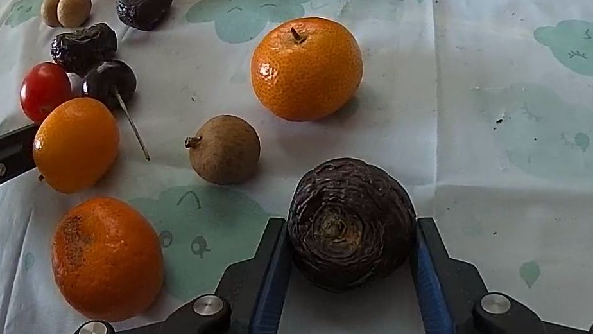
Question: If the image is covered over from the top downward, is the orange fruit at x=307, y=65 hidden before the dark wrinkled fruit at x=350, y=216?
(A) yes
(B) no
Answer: A

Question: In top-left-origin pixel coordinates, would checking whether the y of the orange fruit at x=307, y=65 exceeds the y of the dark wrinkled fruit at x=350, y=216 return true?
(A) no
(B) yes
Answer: A

